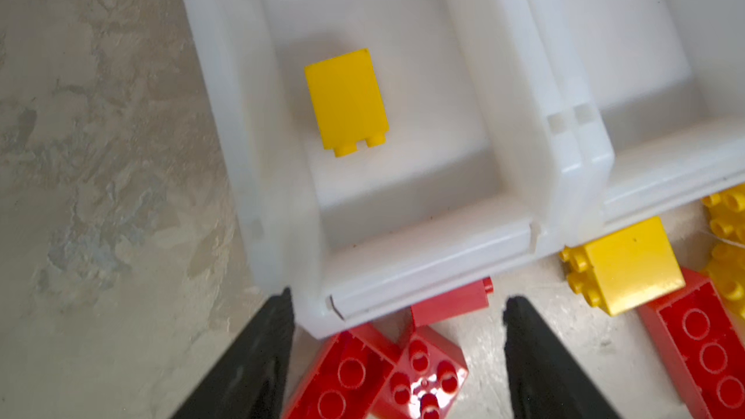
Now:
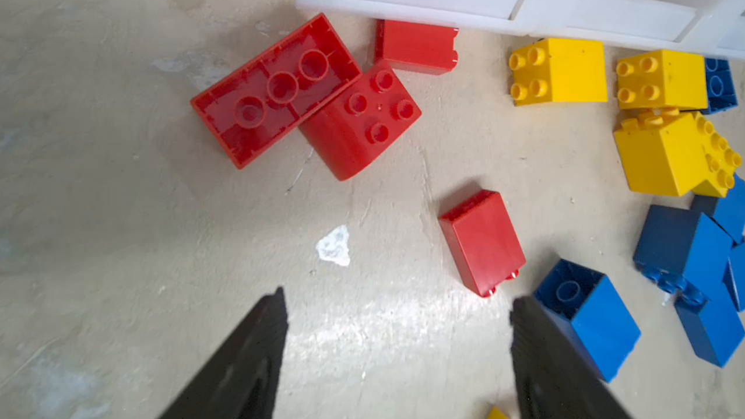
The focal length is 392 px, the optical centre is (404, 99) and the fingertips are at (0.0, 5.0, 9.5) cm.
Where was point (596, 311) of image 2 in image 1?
out of view
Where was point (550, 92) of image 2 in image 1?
[604, 302]
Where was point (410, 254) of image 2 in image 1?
out of view
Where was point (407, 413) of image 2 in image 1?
out of view
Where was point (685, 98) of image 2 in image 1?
out of view
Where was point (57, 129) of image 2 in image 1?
out of view
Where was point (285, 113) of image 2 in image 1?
out of view
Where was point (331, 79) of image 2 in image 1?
[371, 380]
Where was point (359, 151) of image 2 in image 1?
out of view
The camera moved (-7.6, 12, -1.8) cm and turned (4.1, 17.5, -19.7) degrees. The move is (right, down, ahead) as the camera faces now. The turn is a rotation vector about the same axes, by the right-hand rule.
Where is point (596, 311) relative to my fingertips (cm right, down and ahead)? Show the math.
In image 1: out of view, so can't triangulate
Depth by eye ~ 19.7 cm
Right of the camera ~ 9.7 cm
Down from the camera ~ 10.1 cm
Offset = (right, down, depth) - fingertips = (9.7, 10.1, 19.7) - (0.0, 5.0, 9.5) = (9.7, 5.1, 10.2) cm
Is that point where the fingertips would close? no
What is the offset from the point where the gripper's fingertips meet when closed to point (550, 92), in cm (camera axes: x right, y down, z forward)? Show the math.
In image 1: (604, 302)
Lens distortion: small
With the camera's turn undone = (604, 302) rotated by (-4.1, -17.5, 19.7) degrees = (398, 356)
Shift in y = 356 - 92 = 264 px
Pixels from centre = 356 - 99 = 257 px
Depth = (focal length * move down - pixels from centre * move ahead) / shift = (392 * 12 - 257 * (-1.8)) / 264 = (4704 - (-462.6)) / 264 = 5166.6 / 264 = 19.6 cm
Right of the camera = (x - centre x) * depth / focal length = (550 - 404) * 19.6 / 392 = 7.3 cm
Down from the camera = (y - centre y) * depth / focal length = (92 - 99) * 19.6 / 392 = -0.4 cm
Offset = (right, down, depth) - fingertips = (7.3, -0.4, 19.6) - (0.0, 5.0, 9.5) = (7.3, -5.4, 10.1) cm
Is that point where the fingertips would close? no
